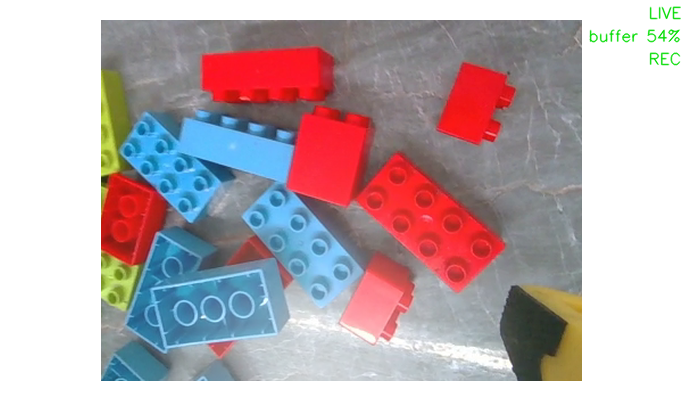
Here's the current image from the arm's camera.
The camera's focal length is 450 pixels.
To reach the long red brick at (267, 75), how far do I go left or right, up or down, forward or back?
0.7 cm left; 0.4 cm up; 14.3 cm forward
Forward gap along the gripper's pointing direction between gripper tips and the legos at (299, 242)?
about 11.4 cm
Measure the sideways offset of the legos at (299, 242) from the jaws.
0.9 cm right
